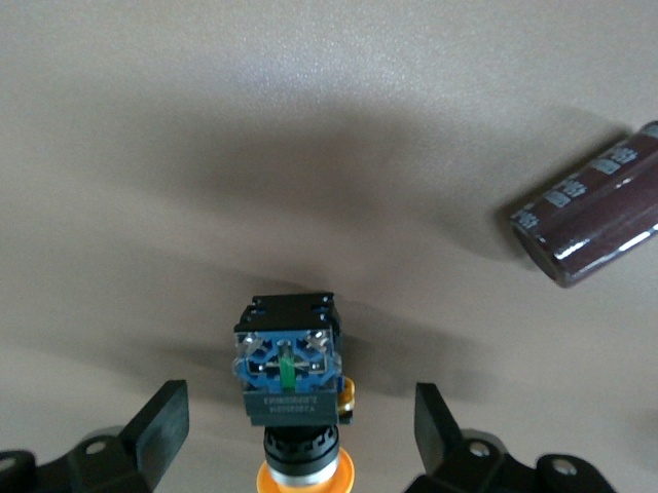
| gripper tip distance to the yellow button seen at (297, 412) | 26 mm. |
